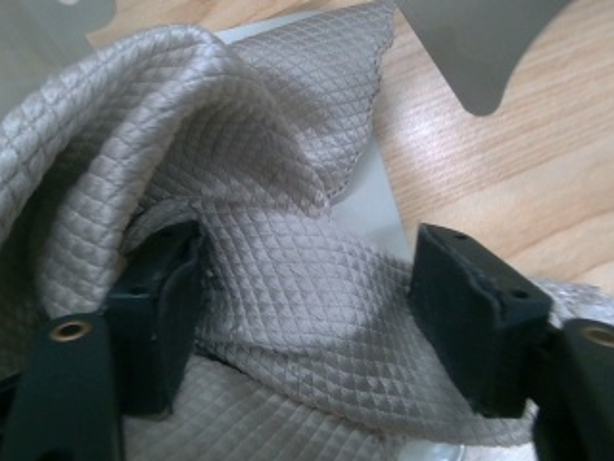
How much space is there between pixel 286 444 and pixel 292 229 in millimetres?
46

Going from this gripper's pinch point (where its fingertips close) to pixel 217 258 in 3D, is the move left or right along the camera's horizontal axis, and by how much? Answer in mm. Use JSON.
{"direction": "left", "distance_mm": 19}

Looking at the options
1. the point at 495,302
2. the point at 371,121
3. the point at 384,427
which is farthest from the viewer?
the point at 371,121

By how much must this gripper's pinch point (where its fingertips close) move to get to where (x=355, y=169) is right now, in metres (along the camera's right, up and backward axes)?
(0.015, 0.024, -0.004)

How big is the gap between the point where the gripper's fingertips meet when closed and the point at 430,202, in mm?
39

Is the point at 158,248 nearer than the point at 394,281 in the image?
Yes

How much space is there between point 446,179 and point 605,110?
0.05 m

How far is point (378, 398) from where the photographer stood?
91mm

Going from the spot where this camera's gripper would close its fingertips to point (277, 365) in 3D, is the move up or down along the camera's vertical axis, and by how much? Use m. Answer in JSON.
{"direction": "down", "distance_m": 0.022}

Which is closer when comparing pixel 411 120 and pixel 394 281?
pixel 394 281

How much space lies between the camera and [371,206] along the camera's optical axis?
11.8cm

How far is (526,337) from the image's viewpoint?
6.7 cm

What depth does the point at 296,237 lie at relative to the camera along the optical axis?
0.10m

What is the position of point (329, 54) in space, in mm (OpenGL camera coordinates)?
(5, 45, -108)

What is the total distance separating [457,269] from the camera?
8.0 centimetres

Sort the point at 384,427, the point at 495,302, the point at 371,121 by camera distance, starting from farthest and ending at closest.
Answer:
the point at 371,121 → the point at 384,427 → the point at 495,302

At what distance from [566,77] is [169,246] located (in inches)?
4.92

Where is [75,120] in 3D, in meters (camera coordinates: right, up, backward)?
(-0.040, 0.019, -0.068)

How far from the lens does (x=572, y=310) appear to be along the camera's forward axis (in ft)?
0.32

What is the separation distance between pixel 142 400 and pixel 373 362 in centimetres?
5.0

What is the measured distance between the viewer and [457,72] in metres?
0.13

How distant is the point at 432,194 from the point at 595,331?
0.198 ft

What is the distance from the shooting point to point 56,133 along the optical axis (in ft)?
0.22

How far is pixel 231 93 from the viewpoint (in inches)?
3.21

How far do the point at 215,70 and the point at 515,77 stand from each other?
0.316ft

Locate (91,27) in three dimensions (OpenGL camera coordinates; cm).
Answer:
(-7.2, 6.8, -13.2)

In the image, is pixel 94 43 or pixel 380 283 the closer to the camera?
pixel 380 283
